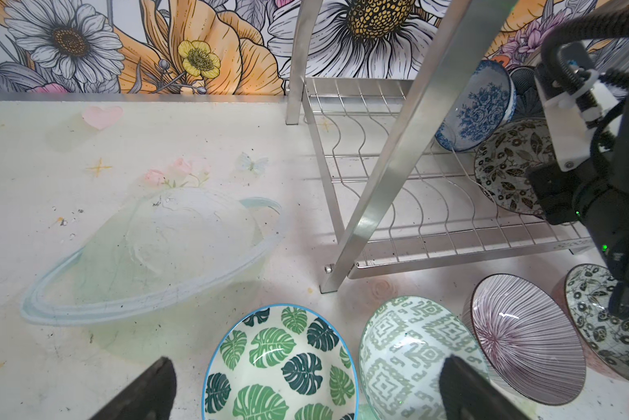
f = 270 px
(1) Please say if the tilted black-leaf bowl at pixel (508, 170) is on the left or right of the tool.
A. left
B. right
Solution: B
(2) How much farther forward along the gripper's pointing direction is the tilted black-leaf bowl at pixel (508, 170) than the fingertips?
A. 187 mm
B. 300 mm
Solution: B
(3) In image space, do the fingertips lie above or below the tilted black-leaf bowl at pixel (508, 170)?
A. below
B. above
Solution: A
